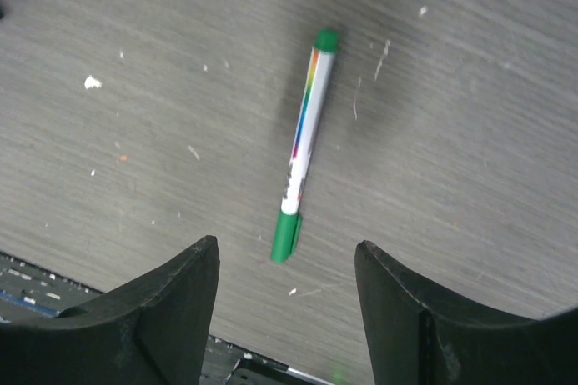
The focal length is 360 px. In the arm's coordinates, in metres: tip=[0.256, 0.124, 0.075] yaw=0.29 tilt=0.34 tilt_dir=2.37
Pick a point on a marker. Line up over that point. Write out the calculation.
Marker: at (325, 44)
Where the gripper would land: (305, 178)
Offset right in the picture ≈ 0.008 m
Offset up in the picture ≈ 0.069 m
Picture right, in the arm's axes = (cos(yaw), sin(yaw)) = (cos(0.29), sin(0.29)) = (0.958, 0.286)
Picture up, in the arm's axes = (-sin(yaw), cos(yaw)) = (-0.286, 0.958)
Move = offset right × picture right + offset up × picture up = 0.008 × (0.958, 0.286) + 0.069 × (-0.286, 0.958) = (-0.012, 0.068) m
Goal = tip + move = (0.256, 0.124) + (-0.012, 0.068) = (0.244, 0.192) m
Length of the move = √((-0.012)² + 0.068²) = 0.069 m
Lined up before moving (within 0.02 m)? 0.069 ≥ 0.02, so no
